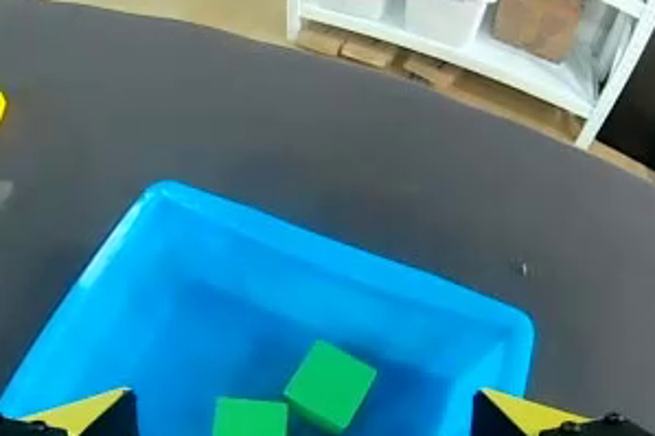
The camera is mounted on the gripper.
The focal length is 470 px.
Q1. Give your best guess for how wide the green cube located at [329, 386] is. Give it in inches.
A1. 1 in

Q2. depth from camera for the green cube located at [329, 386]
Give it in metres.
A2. 0.18 m

